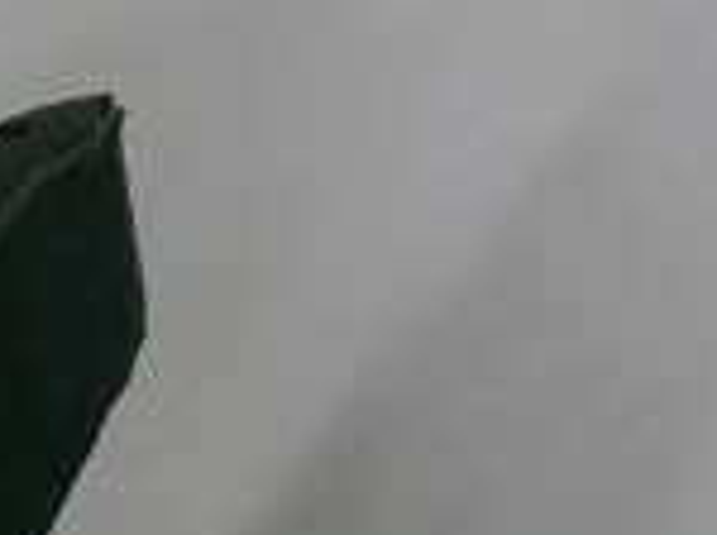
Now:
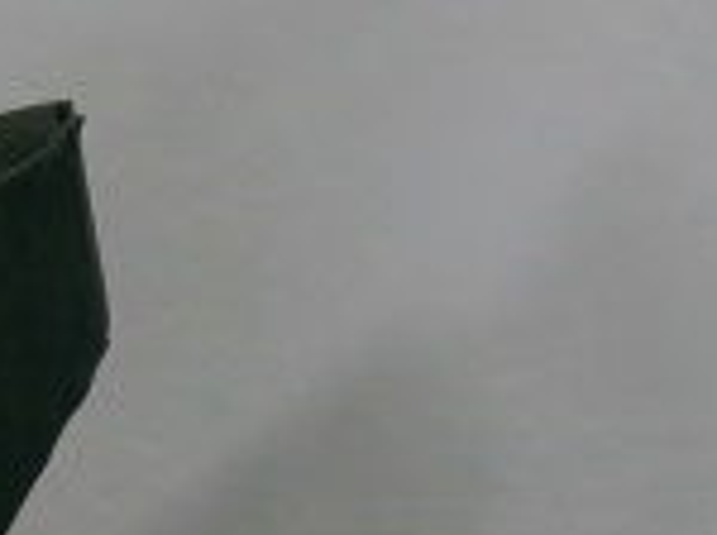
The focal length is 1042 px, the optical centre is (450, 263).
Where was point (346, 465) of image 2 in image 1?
out of view
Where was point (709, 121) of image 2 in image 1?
[538, 284]
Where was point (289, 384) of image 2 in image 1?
out of view
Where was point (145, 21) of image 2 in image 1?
out of view
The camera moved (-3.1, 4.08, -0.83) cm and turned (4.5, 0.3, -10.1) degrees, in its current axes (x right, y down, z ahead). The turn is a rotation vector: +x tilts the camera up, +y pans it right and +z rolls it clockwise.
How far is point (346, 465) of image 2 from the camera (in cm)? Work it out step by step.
Same point in image 1: out of view, so can't triangulate
Depth by eye ≈ 13.7 cm
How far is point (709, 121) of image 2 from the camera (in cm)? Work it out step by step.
Same point in image 1: (538, 284)
Lens distortion: small
Without the rotation = (538, 284) rotated by (-4.5, -0.3, 10.1) degrees = (521, 380)
Shift in y = 380 - 121 = 259 px
Pixels from centre = 380 - 263 = 117 px
Depth = (focal length * move down - pixels from centre * move ahead) / shift = (1042 * 4.08 - 117 * (-0.83)) / 259 = (4251.36 - (-97.11)) / 259 = 4348.47 / 259 = 16.8 cm
